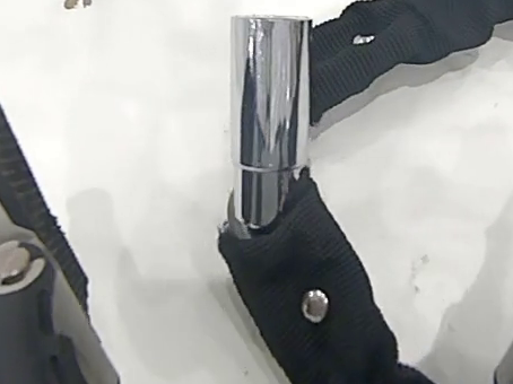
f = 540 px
Query: The chrome lock cylinder @ (272, 107): how wide? [mm] Leave out the unit.
Result: 18
Query: How long is the chrome lock cylinder @ (272, 107) in reality? [mm] Leave out the unit.
Result: 47
